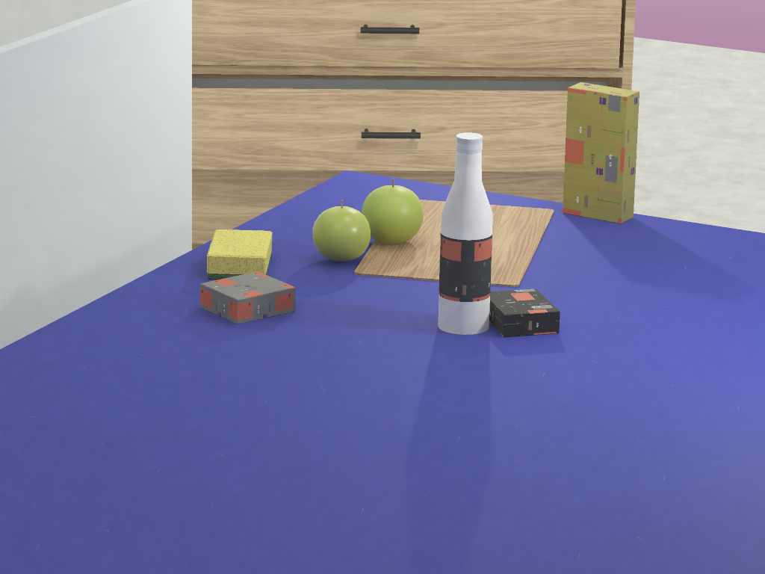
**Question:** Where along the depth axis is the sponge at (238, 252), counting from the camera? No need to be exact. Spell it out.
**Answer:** Twelve feet.

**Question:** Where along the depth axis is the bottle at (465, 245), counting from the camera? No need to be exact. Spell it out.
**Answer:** Eleven feet.

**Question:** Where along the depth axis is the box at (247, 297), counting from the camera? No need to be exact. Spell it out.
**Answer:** Eleven feet.

